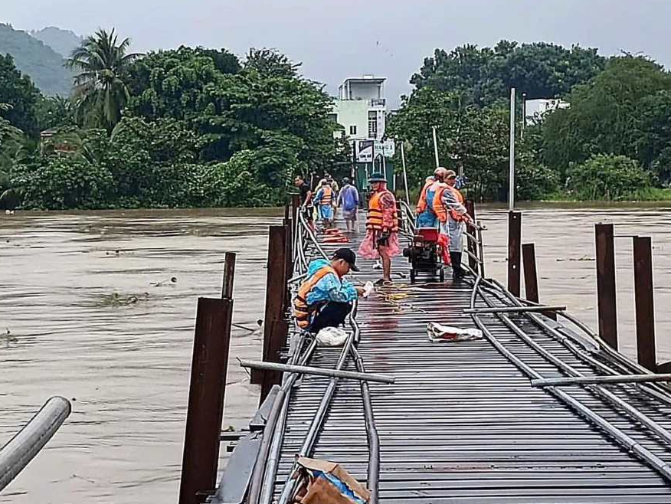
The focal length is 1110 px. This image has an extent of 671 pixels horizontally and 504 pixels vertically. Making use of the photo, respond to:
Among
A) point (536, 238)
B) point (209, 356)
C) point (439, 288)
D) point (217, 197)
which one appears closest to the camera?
point (209, 356)

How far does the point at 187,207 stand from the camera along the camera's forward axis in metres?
48.3

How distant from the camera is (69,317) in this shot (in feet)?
55.1

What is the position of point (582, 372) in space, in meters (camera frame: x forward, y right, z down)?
(7.17, 1.59, 0.78)

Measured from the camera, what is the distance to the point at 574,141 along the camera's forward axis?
53.6 m

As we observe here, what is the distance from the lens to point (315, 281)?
328 inches

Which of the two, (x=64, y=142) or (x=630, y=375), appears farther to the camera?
(x=64, y=142)

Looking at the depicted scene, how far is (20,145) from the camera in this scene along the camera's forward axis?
49.4m

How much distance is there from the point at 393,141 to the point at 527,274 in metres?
37.2

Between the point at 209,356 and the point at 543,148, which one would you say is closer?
the point at 209,356

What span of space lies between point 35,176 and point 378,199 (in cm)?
3627

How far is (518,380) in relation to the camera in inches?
273

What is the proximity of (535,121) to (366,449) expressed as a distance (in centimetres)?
5892

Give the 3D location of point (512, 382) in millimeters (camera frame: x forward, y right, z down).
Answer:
(6878, 1093, 805)

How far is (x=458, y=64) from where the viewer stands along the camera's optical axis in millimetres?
76452

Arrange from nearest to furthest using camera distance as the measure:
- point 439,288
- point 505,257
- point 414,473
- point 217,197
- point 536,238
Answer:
point 414,473 → point 439,288 → point 505,257 → point 536,238 → point 217,197

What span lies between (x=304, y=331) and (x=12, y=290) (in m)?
12.8

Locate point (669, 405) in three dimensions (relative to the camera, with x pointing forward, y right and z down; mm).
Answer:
(6047, 1812, 832)

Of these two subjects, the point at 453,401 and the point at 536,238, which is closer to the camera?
the point at 453,401

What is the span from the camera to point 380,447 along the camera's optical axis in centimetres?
523

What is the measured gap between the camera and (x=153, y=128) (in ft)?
156

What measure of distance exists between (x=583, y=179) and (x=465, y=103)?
1936 centimetres

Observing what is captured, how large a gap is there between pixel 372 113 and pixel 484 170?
18.8 meters
